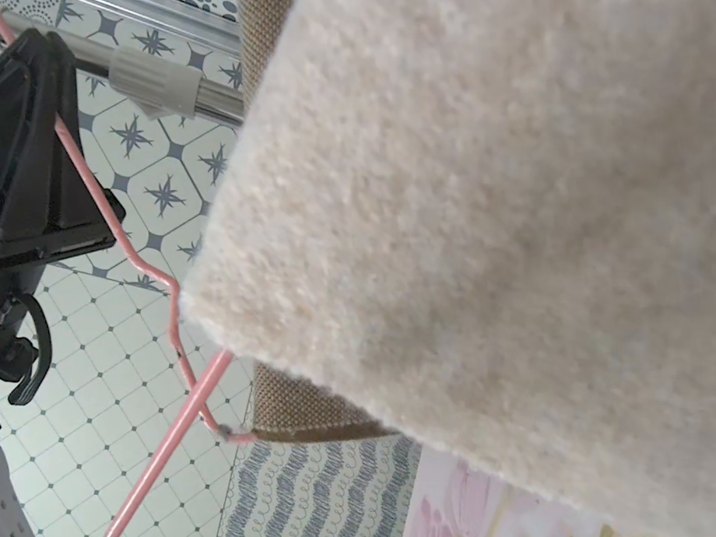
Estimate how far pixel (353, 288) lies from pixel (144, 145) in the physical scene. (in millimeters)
Roughly 689mm.
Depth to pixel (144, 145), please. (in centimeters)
Somewhere near 70.4cm.
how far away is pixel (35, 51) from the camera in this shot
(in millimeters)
Estimated at 258mm.
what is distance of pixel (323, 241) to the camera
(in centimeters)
Approximately 9.0cm.
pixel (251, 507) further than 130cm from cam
No
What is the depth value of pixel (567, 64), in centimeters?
Depth: 7.3cm.
